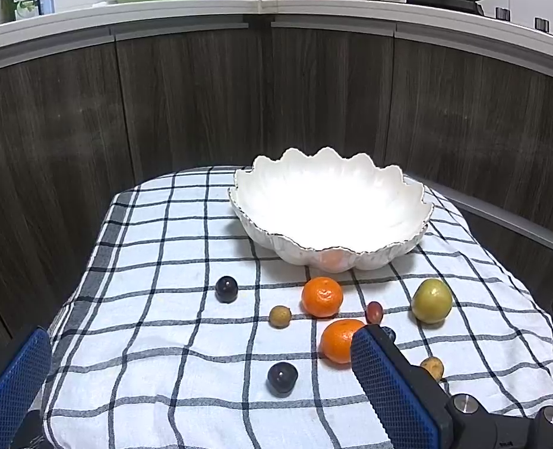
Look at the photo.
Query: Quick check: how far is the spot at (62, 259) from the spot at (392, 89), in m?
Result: About 0.811 m
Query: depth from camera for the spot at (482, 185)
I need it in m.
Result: About 0.715 m
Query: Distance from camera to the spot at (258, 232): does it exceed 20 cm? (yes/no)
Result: Yes
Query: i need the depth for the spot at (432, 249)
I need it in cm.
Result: About 49.0 cm
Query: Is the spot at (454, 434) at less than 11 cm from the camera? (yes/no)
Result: Yes
